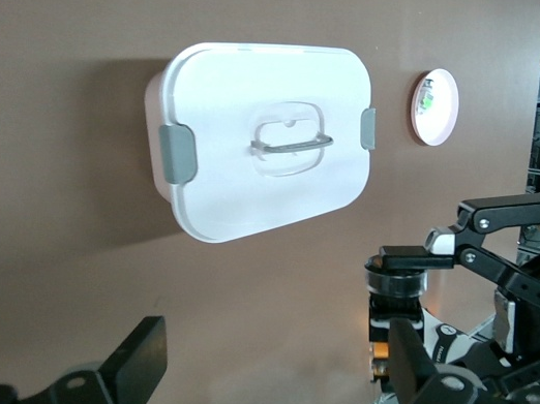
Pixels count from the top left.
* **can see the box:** 1.
